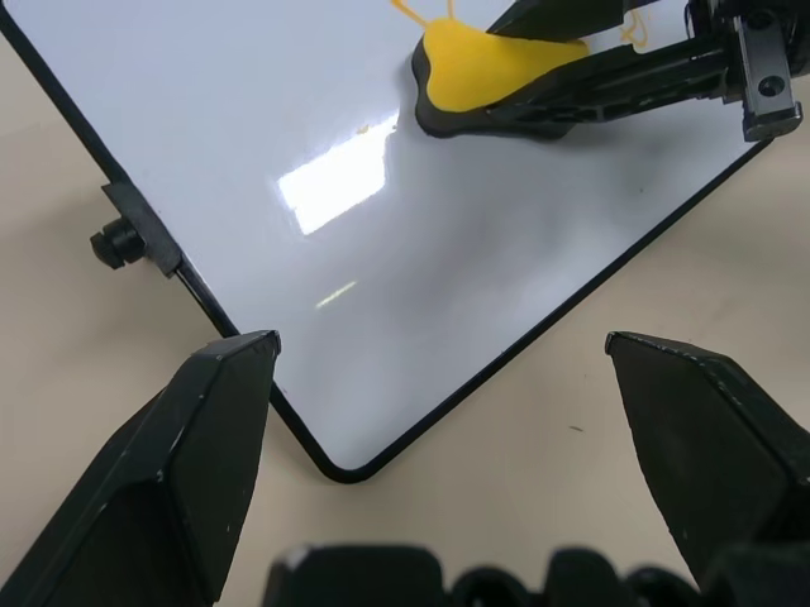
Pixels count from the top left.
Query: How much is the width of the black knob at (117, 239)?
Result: 1.3 cm
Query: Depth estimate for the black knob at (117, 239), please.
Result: 13.6 cm
